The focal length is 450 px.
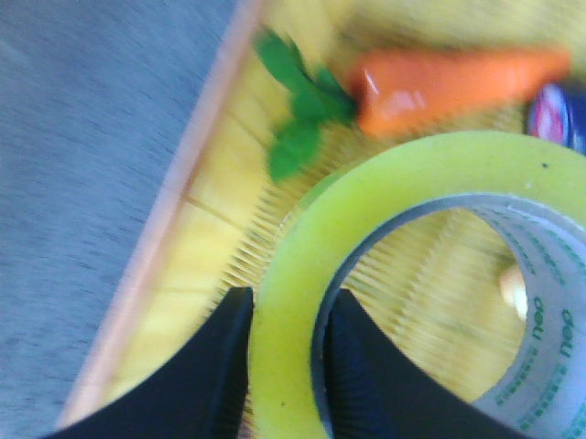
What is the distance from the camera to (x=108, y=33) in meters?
0.281

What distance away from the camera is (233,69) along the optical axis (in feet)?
0.671

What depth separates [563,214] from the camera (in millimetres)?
96

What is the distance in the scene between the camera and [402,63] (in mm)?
241

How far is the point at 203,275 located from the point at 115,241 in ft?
0.246

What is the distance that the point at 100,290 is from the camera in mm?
271

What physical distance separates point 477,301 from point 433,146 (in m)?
0.205

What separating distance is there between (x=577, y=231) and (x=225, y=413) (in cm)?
8.1

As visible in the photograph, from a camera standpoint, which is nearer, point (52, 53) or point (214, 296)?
point (214, 296)

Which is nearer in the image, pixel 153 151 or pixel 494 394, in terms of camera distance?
pixel 494 394

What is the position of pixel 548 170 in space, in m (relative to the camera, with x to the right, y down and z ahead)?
(0.054, -0.008, 0.094)

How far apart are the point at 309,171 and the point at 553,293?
162 millimetres

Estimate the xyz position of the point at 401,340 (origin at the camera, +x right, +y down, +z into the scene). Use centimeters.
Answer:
(6.5, 7.7, 26.6)

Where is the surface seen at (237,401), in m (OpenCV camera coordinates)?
(-0.010, 0.037, 0.087)

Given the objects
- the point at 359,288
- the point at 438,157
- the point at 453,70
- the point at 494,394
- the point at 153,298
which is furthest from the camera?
the point at 359,288

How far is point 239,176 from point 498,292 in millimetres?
168

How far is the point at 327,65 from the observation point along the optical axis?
257 millimetres

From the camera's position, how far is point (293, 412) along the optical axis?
9.6cm

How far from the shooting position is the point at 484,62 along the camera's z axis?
25.3cm

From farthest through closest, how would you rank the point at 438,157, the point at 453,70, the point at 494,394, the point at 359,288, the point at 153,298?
the point at 359,288, the point at 453,70, the point at 153,298, the point at 494,394, the point at 438,157

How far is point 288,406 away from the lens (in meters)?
0.096

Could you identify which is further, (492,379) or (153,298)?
(492,379)

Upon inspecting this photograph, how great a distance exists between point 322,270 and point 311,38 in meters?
0.178
